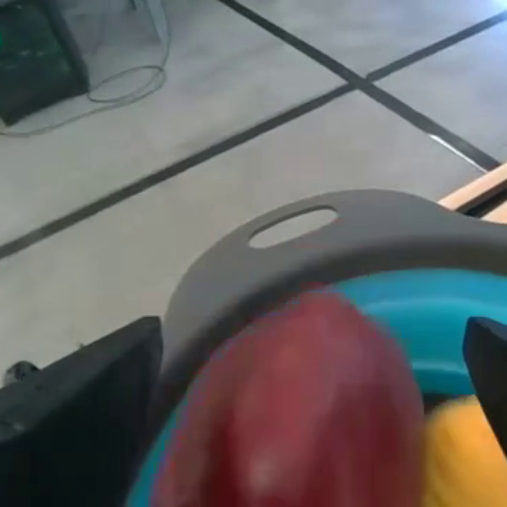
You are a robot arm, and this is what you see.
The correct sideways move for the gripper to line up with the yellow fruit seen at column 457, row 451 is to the right.
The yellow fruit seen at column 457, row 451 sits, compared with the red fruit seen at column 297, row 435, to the right in the photo.
